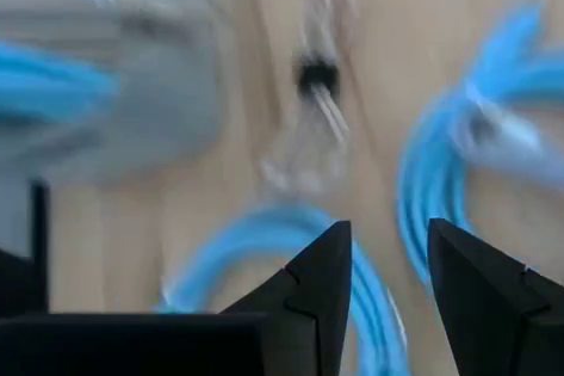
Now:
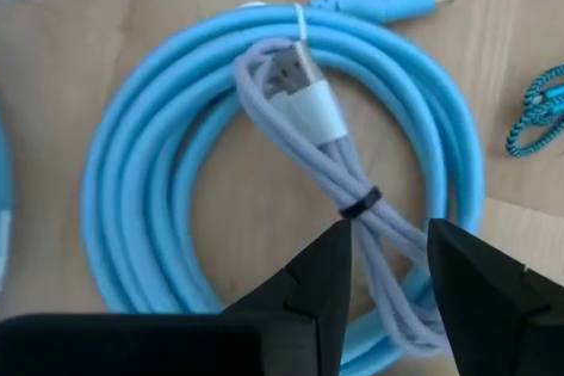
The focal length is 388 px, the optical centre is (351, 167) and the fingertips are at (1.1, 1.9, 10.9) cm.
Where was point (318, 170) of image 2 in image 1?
[536, 171]
